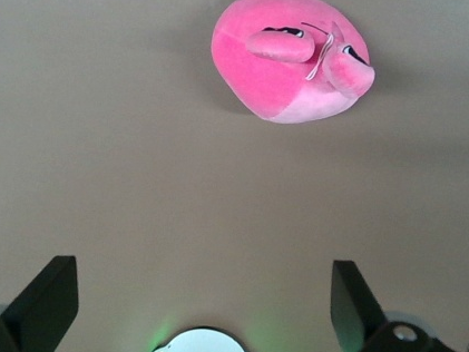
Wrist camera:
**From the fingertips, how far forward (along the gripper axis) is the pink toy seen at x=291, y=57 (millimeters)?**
Roughly 235 mm.

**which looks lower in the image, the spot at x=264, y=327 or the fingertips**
In the image, the spot at x=264, y=327 appears lower than the fingertips.

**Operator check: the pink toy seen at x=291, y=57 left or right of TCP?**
Confirmed: right.

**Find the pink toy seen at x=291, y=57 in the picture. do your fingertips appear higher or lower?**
In the picture, the fingertips appear lower than the pink toy seen at x=291, y=57.

